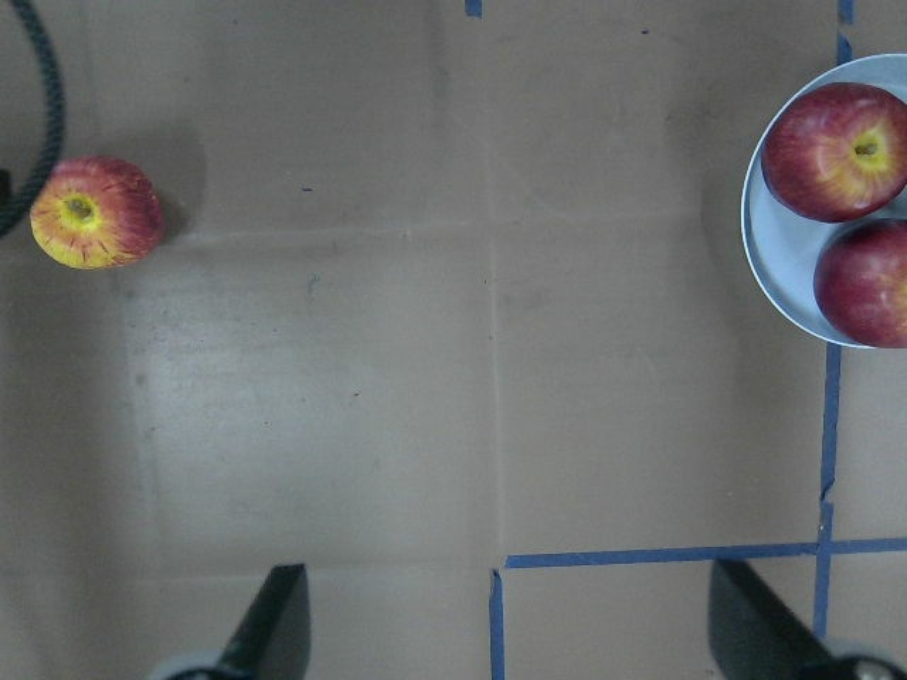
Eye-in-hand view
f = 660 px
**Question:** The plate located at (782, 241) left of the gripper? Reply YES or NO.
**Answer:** NO

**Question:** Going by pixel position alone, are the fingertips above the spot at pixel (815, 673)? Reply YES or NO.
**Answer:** YES

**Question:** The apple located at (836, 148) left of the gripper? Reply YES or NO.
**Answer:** NO

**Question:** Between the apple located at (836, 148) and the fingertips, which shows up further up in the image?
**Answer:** the apple located at (836, 148)

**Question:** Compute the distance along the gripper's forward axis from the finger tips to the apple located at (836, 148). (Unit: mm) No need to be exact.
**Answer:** 216 mm

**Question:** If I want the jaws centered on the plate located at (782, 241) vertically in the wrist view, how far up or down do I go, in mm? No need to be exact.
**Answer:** 95 mm up

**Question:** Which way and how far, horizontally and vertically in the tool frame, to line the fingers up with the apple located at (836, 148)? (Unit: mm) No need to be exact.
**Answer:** 194 mm right; 143 mm up

